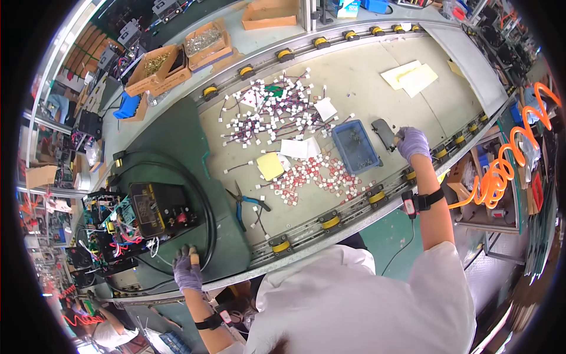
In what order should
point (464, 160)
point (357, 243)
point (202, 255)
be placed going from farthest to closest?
point (464, 160), point (357, 243), point (202, 255)

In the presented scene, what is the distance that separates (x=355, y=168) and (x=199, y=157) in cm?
45.9

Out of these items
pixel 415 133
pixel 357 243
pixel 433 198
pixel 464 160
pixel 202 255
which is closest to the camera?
pixel 433 198

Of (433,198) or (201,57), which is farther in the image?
(201,57)

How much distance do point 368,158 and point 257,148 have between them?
13.43 inches

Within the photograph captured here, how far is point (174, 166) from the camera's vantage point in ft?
1.55

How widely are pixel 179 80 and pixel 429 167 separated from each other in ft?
2.69

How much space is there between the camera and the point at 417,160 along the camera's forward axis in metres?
0.34

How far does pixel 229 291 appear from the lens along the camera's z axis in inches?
31.36

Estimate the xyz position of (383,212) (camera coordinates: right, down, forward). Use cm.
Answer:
(23.3, 9.2, 42.1)

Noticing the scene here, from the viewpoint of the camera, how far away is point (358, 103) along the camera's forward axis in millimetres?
545

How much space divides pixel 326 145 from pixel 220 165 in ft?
1.13

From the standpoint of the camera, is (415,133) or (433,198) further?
(415,133)

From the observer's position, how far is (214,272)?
1.435 feet

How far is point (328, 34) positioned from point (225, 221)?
74.3cm

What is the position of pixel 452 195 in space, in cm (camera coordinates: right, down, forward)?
(136.7, 15.7, 110.3)

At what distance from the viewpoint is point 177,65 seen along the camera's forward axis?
516mm

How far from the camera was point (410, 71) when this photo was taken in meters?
0.55

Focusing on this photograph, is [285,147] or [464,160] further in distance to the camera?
[464,160]

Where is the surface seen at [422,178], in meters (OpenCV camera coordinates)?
(0.289, 0.005, 0.330)

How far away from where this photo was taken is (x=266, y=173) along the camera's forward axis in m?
0.54

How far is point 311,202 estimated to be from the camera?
0.52 meters

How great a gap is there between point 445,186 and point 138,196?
1836 millimetres
